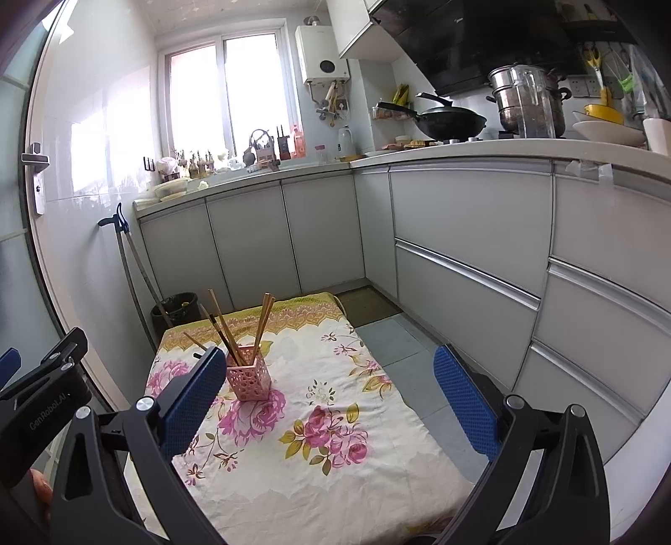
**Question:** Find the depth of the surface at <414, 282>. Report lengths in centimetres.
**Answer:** 106.4 cm.

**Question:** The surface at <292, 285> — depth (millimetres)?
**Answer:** 1465 mm.

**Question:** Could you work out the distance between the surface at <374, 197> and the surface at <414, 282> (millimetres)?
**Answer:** 456 mm.

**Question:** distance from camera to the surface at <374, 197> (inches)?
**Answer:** 47.3 in.

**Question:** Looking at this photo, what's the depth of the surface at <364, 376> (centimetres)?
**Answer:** 51.9 cm.

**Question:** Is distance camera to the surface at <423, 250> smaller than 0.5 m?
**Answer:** No.

